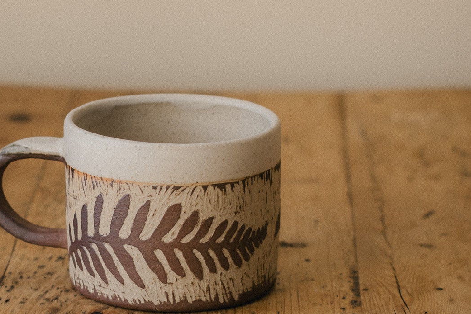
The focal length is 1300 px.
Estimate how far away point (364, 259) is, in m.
0.60
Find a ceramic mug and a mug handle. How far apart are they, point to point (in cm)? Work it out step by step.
Ceramic mug: at (160, 199), depth ≈ 51.3 cm
Mug handle: at (0, 198), depth ≈ 55.6 cm
Offset in the image plane ≈ 6.9 cm
Depth offset = 55.6 - 51.3 = 4.3 cm
Straight-line distance = √(offset in the image plane² + depth offset²) = √(6.9² + 4.3²) = 8.1 cm
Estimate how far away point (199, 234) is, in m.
0.52
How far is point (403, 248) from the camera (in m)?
0.61
